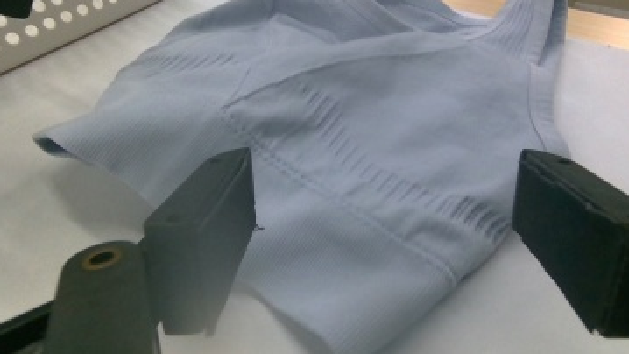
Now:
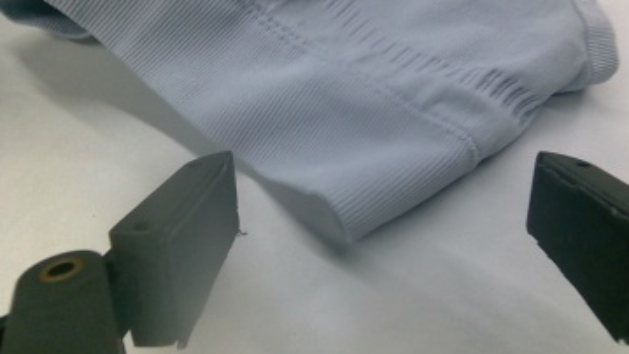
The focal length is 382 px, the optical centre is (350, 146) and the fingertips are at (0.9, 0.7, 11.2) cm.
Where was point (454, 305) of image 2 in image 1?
out of view
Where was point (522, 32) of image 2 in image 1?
[491, 155]
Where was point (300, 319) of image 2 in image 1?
out of view
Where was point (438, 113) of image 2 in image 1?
[420, 242]
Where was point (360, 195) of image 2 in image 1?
[353, 332]
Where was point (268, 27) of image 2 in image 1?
[271, 162]
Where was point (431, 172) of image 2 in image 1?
[414, 304]
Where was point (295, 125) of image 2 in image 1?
[296, 255]
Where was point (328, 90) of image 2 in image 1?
[324, 224]
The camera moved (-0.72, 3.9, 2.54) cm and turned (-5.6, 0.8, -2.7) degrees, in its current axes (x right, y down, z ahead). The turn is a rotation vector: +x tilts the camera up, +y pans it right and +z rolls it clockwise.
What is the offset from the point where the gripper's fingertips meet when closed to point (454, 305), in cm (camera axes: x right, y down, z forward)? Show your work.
Same point in image 1: out of view, so can't triangulate
Depth by eye ≈ 12.1 cm
Right of the camera = (x − centre x) × depth / focal length = (454 − 350) × 12.1 / 382 = 3.3 cm
Down from the camera = (y − centre y) × depth / focal length = (305 − 146) × 12.1 / 382 = 5.0 cm
Offset = (right, down, depth) − fingertips = (3.3, 5.0, 12.1) − (0.9, 0.7, 11.2) = (2.4, 4.3, 0.9) cm
Would closing now pinch that exact spot? no
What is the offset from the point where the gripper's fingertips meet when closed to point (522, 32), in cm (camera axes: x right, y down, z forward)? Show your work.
Same point in image 1: (491, 155)
Lens distortion: small
Corrected for the turn = (491, 155) rotated by (5.6, -0.8, 2.7) degrees = (485, 124)
Shift in y = 124 − 32 = 92 px
Pixels from centre = 124 − 146 = -22 px
Depth = (focal length × move down − pixels from centre × move ahead) / shift = (382 × 3.9 − (-22) × 2.54) / 92 = (1489.8 − (-55.88)) / 92 = 1545.68 / 92 = 16.8 cm
Right of the camera ≈ 7.7 cm
Down from the camera ≈ -5.1 cm
Offset = (right, down, depth) − fingertips = (7.7, -5.1, 16.8) − (0.9, 0.7, 11.2) = (6.8, -5.8, 5.6) cm
Would closing now pinch that exact spot? no
